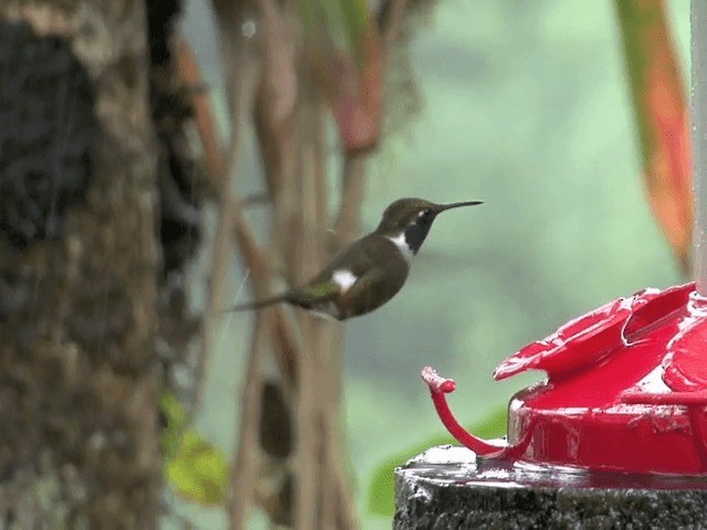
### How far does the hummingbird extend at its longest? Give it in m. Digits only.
0.080

